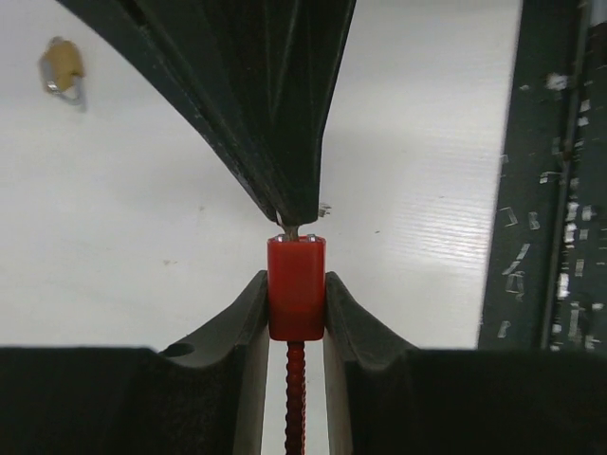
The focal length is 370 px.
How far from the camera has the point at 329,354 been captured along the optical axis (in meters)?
0.110

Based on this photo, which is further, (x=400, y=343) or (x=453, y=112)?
(x=453, y=112)

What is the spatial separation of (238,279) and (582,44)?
31.0 cm

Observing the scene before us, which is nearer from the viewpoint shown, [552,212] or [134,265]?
[552,212]

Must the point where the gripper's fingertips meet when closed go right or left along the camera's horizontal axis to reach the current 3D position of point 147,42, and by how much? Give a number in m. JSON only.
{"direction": "left", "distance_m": 0.032}

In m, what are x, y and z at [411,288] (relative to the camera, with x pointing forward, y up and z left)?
(0.269, -0.041, -0.077)

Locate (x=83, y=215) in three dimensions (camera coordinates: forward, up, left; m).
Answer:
(0.391, 0.018, 0.237)

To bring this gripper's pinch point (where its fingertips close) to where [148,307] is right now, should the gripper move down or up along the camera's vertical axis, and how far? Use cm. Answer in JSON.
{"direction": "down", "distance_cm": 5.3}

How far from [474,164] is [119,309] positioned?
0.345 metres

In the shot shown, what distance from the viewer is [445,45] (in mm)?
275

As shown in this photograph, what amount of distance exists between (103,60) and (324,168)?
29.3 cm

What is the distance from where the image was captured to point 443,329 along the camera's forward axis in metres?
0.259

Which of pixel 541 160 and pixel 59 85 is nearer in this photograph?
pixel 541 160

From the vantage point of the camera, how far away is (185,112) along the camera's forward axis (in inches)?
3.89

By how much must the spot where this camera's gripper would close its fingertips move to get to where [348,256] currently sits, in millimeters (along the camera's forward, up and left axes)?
(137, 0, -37)

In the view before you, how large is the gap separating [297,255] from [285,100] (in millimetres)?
46

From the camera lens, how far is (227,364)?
6.3cm

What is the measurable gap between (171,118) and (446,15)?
0.258 metres

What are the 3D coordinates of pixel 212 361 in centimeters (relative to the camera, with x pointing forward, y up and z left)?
(6.1, -2.1, 1.5)

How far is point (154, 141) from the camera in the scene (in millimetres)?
366

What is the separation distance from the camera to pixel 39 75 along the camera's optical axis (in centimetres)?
43.9

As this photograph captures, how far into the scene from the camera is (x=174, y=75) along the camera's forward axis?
89 mm

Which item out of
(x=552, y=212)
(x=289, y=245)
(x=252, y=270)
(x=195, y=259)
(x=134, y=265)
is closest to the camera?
(x=289, y=245)

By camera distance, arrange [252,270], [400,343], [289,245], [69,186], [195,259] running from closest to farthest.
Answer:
1. [400,343]
2. [289,245]
3. [252,270]
4. [195,259]
5. [69,186]

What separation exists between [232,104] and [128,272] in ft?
1.057

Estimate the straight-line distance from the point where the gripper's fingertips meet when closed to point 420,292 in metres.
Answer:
0.148

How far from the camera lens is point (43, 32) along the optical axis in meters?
0.443
